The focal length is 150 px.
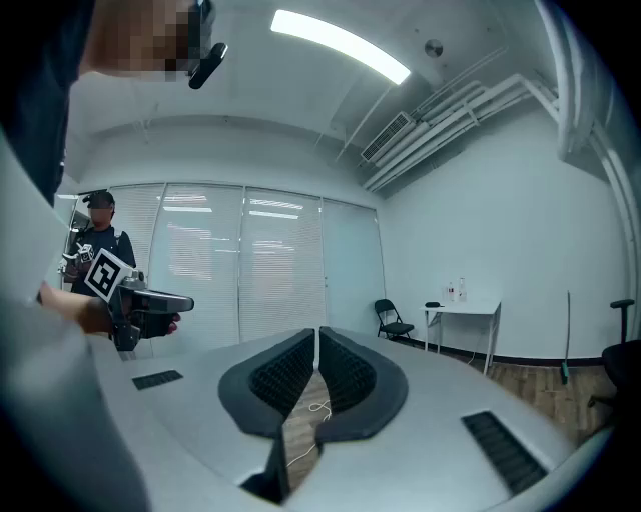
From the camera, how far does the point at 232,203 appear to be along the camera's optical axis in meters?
1.789

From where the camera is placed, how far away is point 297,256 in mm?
2008

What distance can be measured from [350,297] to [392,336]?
1.186 m

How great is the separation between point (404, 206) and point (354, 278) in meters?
1.577

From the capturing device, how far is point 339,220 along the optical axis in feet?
7.848

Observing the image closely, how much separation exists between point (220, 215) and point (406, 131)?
2725 millimetres

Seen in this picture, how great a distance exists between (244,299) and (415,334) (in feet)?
8.551

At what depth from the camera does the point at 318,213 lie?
2.267 meters

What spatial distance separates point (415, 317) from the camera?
210.0 centimetres

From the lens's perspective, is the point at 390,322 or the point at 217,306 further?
the point at 390,322

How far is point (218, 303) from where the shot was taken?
1527 millimetres

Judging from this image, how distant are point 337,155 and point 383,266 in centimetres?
228.6

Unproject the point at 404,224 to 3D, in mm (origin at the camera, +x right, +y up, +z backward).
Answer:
(1494, 516, -2419)

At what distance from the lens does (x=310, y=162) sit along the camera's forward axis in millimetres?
2372

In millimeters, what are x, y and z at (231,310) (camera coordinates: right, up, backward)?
(-1014, -664, -1571)

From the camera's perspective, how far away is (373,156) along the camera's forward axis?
205.3 centimetres

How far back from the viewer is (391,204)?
8.875 feet

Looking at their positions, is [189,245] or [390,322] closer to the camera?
[189,245]

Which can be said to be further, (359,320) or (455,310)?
(359,320)

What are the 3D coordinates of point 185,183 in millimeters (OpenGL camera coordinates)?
(-1795, 954, -1544)

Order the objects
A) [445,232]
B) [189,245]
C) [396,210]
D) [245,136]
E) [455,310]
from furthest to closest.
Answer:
[396,210]
[245,136]
[445,232]
[189,245]
[455,310]

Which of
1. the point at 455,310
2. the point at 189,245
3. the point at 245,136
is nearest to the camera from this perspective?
the point at 455,310

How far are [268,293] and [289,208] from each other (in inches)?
47.25
